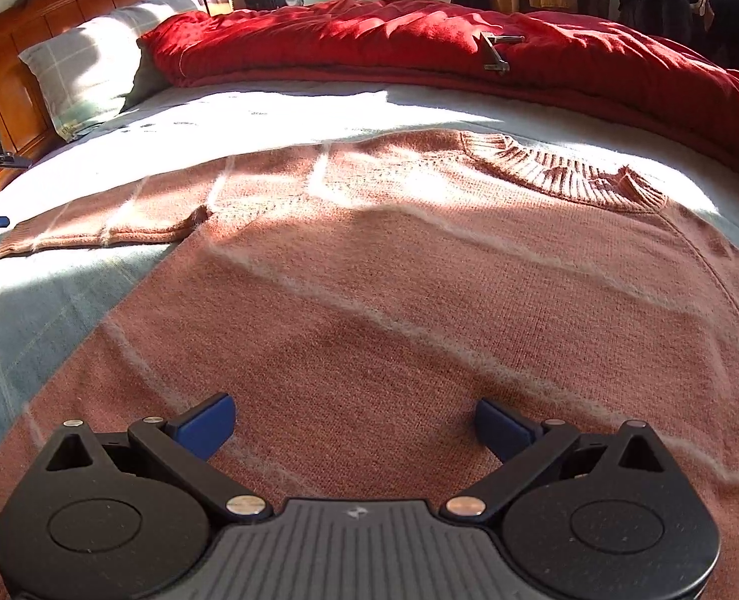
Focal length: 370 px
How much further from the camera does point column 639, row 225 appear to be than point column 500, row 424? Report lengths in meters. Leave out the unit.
0.120
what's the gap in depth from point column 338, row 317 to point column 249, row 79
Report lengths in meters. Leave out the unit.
0.508
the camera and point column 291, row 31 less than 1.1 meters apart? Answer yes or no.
yes
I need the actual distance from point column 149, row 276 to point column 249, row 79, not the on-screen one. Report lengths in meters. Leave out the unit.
0.680
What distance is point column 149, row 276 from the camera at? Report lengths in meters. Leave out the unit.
0.225
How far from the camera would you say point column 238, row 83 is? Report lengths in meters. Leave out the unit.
0.701
